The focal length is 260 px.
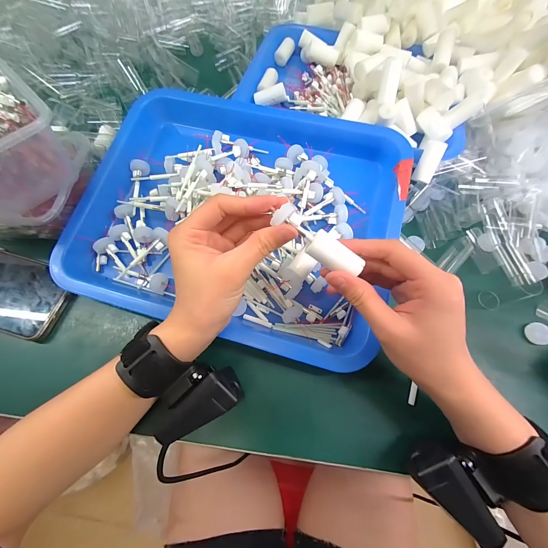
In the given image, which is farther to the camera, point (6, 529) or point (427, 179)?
point (427, 179)

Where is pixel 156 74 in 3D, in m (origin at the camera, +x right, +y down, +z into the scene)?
(-0.185, -0.315, 0.406)

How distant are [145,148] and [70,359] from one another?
10.03 inches

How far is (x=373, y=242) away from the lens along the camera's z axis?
0.18 metres

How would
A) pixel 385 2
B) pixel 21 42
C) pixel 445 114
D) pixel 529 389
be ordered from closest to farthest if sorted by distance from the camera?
pixel 529 389 → pixel 445 114 → pixel 385 2 → pixel 21 42

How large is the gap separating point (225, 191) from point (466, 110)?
28.7 cm

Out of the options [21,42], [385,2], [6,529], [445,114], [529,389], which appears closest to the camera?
[6,529]

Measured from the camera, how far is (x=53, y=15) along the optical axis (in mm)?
400

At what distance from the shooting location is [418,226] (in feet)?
1.00

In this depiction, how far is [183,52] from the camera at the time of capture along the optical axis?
43.6cm

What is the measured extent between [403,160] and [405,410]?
245 mm

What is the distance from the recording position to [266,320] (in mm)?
260

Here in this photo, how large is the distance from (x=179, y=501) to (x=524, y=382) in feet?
1.55

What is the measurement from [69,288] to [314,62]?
1.353 feet

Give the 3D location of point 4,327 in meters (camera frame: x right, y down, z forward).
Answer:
(-0.267, 0.053, 0.255)

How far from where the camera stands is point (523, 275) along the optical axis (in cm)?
26.9

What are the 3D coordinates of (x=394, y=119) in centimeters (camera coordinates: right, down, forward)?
(14.0, -17.9, 29.7)

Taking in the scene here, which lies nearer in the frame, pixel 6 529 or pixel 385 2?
pixel 6 529

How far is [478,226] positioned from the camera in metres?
0.29

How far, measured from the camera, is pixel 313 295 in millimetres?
262

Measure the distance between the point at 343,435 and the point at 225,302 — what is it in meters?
0.15

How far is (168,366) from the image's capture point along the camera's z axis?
0.19 metres

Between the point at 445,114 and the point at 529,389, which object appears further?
the point at 445,114
